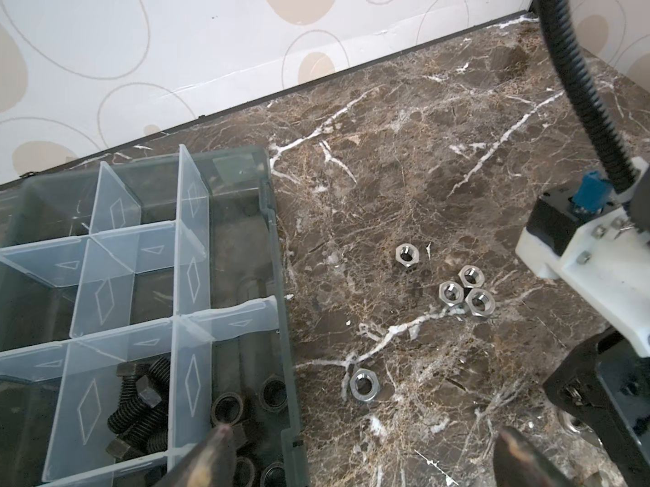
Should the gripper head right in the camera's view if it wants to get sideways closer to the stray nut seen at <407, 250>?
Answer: yes
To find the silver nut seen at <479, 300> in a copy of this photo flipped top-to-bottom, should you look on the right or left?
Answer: right
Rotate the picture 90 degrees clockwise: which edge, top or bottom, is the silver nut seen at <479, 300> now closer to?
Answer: bottom
